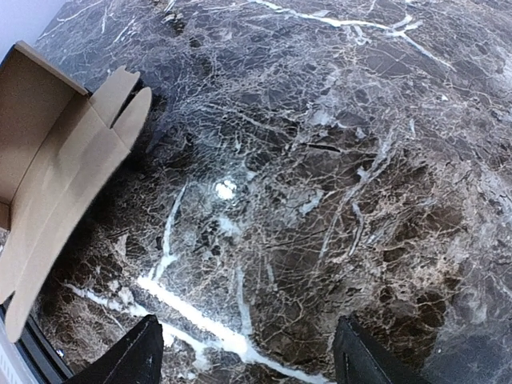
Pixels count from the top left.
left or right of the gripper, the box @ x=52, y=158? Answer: left
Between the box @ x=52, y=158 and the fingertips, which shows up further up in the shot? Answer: the box @ x=52, y=158
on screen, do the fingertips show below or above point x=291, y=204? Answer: below
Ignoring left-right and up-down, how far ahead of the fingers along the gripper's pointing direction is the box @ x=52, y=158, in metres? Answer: 0.148
